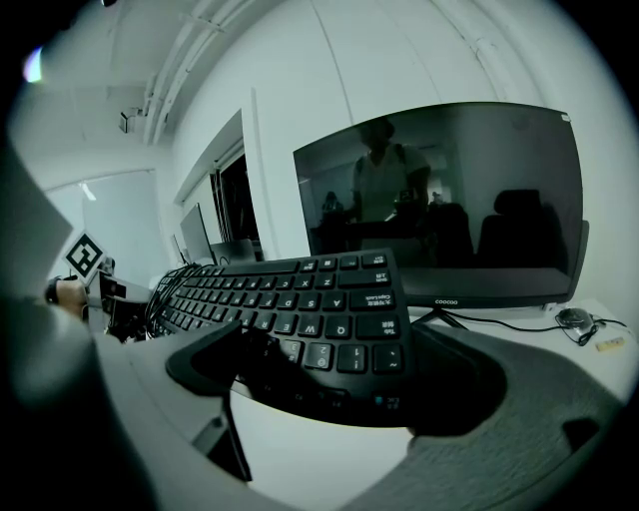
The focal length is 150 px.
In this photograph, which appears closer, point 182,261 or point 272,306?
point 272,306

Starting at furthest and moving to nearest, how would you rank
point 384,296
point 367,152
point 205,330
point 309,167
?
point 309,167 > point 367,152 > point 384,296 > point 205,330

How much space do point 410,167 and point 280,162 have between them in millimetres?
572

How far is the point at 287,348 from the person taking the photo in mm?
87

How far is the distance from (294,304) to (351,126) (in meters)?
0.326

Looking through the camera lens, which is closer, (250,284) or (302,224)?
(250,284)

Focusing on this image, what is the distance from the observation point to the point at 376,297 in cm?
9.4

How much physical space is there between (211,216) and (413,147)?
1808 millimetres

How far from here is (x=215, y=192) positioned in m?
1.271

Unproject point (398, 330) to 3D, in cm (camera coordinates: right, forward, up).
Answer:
(4.5, 7.6, -4.6)

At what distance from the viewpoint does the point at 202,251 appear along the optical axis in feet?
2.209

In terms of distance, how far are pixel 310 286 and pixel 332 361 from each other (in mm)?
54

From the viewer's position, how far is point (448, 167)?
0.602 ft

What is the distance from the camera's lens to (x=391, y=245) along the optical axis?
276mm

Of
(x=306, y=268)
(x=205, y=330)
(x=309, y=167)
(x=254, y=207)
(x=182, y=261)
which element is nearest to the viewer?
(x=205, y=330)

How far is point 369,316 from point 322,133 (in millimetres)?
621

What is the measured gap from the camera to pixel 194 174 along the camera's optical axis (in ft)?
3.970

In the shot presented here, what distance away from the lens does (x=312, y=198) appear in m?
0.339

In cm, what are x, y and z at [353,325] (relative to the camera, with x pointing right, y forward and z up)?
(2.1, 8.8, -4.7)

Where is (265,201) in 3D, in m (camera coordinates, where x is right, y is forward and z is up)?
(-0.273, 0.695, 0.247)

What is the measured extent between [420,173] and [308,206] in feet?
0.806

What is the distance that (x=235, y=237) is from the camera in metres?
1.414
